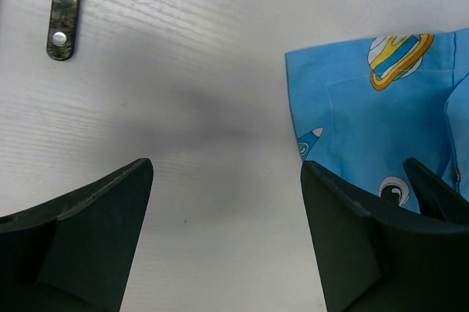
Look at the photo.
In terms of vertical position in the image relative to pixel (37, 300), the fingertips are further up.
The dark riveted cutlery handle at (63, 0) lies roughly 11.9 centimeters from the fingertips.
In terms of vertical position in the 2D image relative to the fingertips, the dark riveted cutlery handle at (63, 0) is further up.
